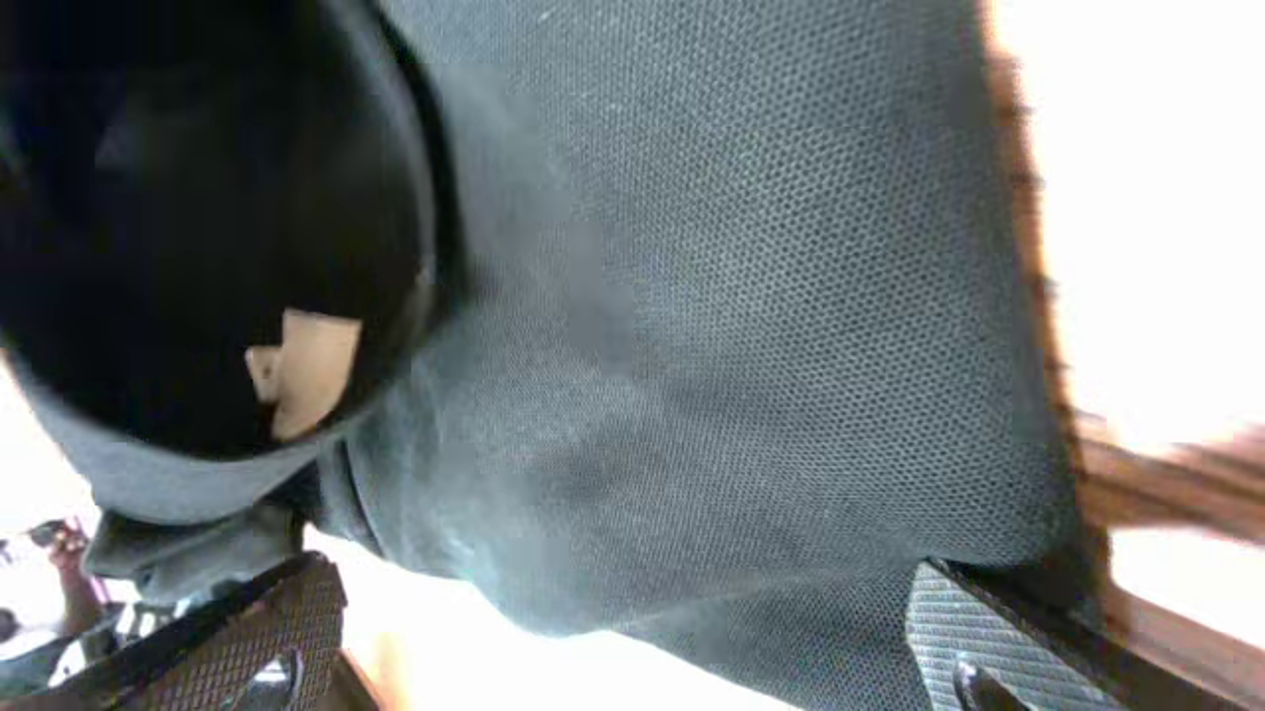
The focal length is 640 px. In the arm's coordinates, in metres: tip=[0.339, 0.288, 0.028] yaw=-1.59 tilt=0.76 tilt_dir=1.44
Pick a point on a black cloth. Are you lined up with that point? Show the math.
Black cloth: pixel (708, 415)
Where the gripper would land, going straight down: (735, 510)
Error right in the image ≈ -0.005 m
Error up in the image ≈ 0.017 m
Image right, in the arm's axes = (cos(yaw), sin(yaw)) = (cos(-1.59), sin(-1.59)) = (-0.019, -1.000)
Image up, in the arm's axes = (-sin(yaw), cos(yaw)) = (1.000, -0.019)
Move = error right · image right + error up · image up = -0.005 · (-0.019, -1.000) + 0.017 · (1.000, -0.019) = (0.017, 0.005) m
Target = tip + move = (0.339, 0.288) + (0.017, 0.005) = (0.356, 0.293) m
Length of the move = √(0.017² + 0.005²) = 0.018 m
Lined up (within 0.02 m)? 0.018 < 0.02, so yes
